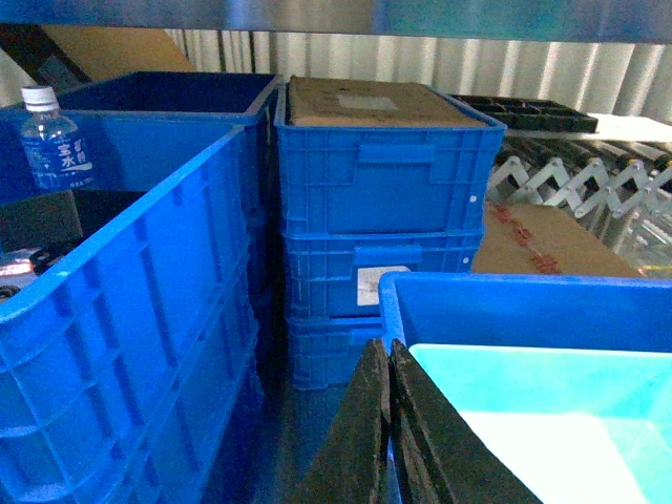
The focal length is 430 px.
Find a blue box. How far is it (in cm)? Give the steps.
Location: (351, 181)
Edge pixels: (280, 160), (489, 171)
Apparent span = √((489 - 280)² + (171 - 160)²) = 209 px
True span ≈ 29.7 cm
Distance = focal length · true span / apparent span = 430 · 29.7 / 209 = 61.1 cm
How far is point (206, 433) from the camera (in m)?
0.470
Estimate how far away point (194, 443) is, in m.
0.432
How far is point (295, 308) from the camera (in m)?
0.685
